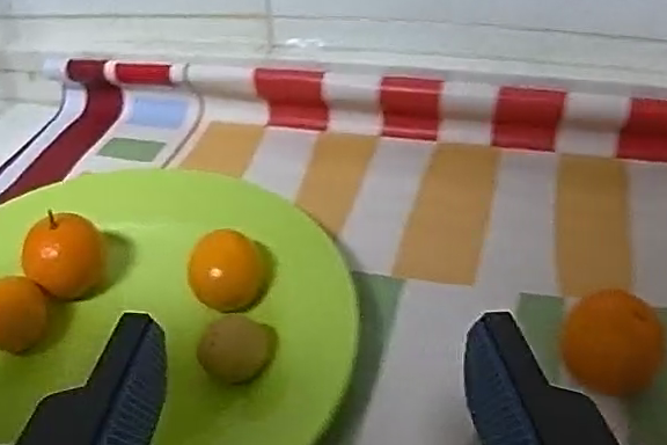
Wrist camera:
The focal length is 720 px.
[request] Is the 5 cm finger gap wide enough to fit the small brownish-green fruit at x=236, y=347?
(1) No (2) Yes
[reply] 2
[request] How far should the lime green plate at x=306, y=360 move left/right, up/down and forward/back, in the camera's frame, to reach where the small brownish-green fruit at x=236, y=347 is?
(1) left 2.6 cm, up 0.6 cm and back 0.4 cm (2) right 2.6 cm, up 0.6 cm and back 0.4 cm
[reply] 1
